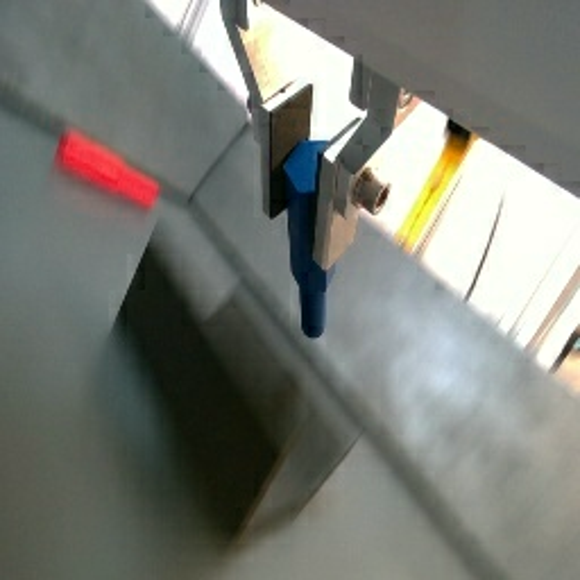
Which is nearer in depth, the red peg @ (103, 166) or pixel (458, 560)?
pixel (458, 560)
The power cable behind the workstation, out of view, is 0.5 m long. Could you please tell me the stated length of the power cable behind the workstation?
It is 0.5 m.
Can you estimate how far pixel (334, 479) is from the red peg @ (103, 166)? Don't use digits.
thirty centimetres
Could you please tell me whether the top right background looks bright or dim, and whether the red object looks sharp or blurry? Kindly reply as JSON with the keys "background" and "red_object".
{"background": "bright", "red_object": "blurry"}
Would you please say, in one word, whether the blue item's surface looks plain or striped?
Plain
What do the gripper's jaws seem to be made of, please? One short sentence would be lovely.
The gripper's jaws seem to be made of metal.
